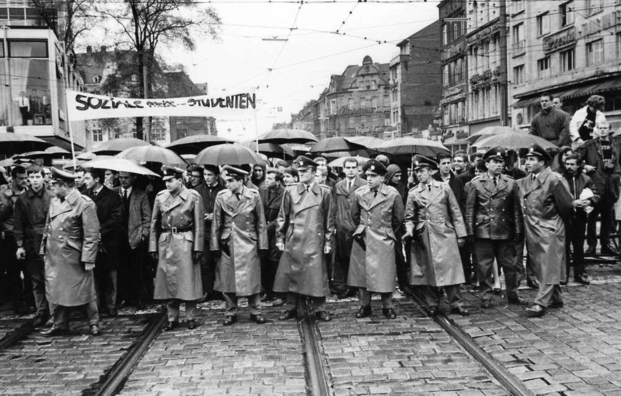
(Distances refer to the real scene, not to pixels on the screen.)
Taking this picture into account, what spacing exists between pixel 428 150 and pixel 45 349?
8.46 meters

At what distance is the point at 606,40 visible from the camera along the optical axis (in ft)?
105

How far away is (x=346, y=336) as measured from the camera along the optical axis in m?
7.59

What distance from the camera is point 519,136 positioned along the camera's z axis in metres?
10.7

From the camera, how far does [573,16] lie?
117 feet

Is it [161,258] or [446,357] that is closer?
[446,357]

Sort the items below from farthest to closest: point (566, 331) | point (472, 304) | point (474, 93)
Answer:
point (474, 93) > point (472, 304) > point (566, 331)

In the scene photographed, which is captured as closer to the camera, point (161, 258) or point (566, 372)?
point (566, 372)

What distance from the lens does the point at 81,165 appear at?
9367 millimetres

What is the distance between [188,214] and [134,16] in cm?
2948

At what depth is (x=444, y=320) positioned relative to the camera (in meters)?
8.17

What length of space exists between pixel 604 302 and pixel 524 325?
175 cm

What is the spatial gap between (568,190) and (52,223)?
667 centimetres

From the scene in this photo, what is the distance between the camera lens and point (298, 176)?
32.6 ft

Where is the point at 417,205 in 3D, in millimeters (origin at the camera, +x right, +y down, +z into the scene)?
(1467, 109, 8836)

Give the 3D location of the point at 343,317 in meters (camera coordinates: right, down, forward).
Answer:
(0.45, 1.60, 8.62)

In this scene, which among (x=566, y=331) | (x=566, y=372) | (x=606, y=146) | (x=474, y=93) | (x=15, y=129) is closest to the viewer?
(x=566, y=372)

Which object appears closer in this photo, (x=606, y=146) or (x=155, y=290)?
(x=155, y=290)

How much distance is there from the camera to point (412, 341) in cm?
731

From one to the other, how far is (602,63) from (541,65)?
7.74 metres

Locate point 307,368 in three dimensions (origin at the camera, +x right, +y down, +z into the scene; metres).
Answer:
(-0.03, 1.70, 6.41)

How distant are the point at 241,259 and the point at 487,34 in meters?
45.3

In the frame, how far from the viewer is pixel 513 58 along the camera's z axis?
4356cm
